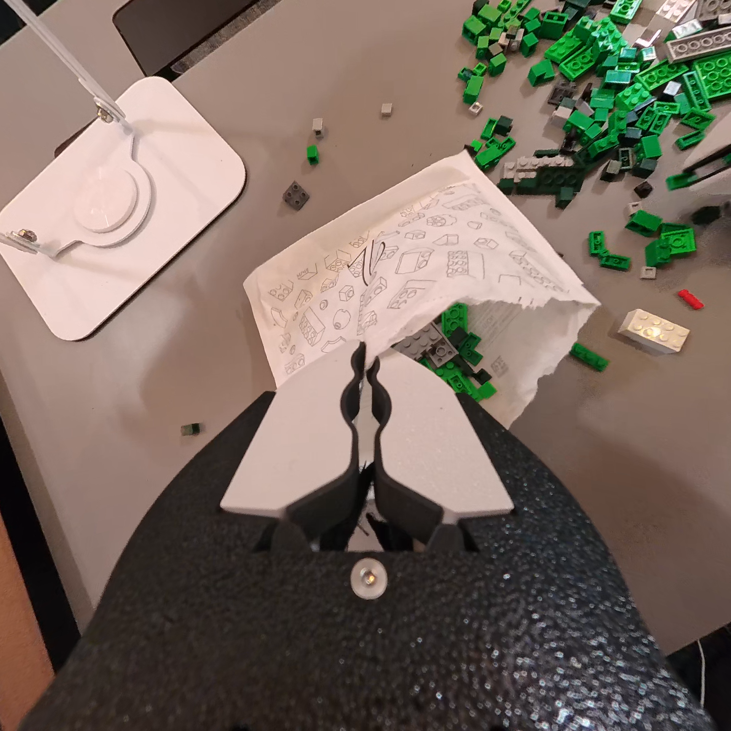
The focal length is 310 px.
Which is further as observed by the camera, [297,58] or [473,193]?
[297,58]

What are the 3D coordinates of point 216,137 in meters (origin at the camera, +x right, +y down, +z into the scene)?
(-0.133, -0.203, 0.272)

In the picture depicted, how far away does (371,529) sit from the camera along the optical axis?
0.22 m

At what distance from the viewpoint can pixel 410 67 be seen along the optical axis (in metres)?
0.26

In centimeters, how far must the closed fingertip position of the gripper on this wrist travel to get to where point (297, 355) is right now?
9.2

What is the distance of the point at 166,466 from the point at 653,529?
347 mm

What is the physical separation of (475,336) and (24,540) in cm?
38.4

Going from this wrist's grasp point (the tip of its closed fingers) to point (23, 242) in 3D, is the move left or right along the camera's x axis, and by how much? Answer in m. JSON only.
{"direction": "left", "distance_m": 0.290}

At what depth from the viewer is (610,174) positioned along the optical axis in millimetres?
216

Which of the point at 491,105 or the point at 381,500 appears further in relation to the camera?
the point at 491,105

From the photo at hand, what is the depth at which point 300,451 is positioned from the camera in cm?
7.6

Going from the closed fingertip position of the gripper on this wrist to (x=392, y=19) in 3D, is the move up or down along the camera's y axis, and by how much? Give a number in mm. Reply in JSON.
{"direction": "up", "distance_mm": 289}

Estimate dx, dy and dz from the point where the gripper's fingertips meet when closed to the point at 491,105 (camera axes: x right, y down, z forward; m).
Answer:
(0.099, -0.197, 0.099)

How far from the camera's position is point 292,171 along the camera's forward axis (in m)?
0.26

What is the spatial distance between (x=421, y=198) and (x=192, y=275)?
19.9cm

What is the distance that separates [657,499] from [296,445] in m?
0.24

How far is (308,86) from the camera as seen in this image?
269 mm

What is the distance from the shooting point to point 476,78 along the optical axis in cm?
23.8

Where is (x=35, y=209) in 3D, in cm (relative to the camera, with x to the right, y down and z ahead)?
(-31.3, -14.7, 29.1)

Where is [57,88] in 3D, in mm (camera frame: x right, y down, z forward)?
(-312, -281, 311)

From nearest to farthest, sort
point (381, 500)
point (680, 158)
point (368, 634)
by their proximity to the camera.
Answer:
point (368, 634), point (381, 500), point (680, 158)

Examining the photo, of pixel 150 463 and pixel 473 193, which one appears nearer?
pixel 473 193

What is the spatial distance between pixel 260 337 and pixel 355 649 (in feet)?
0.76

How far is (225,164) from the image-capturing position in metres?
0.27

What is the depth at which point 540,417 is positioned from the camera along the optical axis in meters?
0.21

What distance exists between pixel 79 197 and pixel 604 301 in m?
0.44

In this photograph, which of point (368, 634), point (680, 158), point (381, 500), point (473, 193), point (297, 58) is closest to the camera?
point (368, 634)
